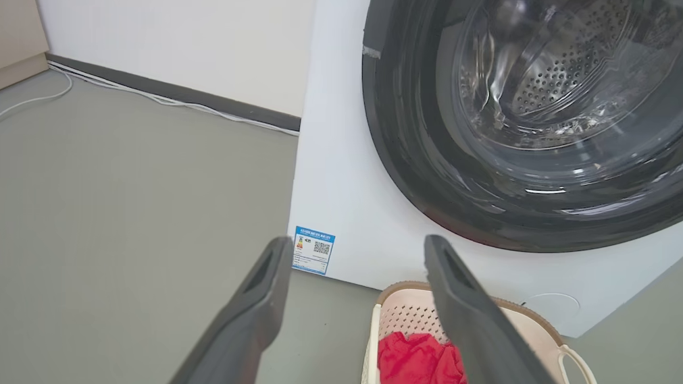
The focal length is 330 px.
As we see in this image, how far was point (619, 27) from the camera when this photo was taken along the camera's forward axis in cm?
36.7

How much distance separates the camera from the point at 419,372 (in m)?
0.480

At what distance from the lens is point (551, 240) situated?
1.498ft

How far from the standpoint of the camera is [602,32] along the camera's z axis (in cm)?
37.4

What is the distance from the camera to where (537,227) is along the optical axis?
17.98 inches

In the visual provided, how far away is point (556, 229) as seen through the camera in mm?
454

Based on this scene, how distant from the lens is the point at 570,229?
450mm

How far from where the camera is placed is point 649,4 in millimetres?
342
